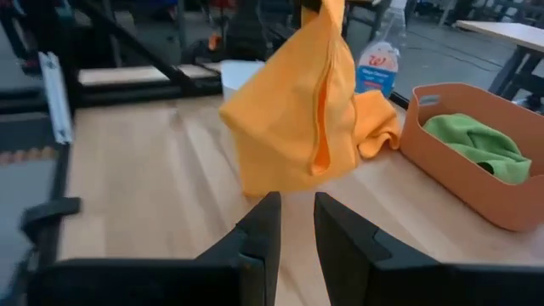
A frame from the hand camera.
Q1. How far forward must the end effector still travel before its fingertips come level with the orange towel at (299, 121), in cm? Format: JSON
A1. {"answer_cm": 14.5}

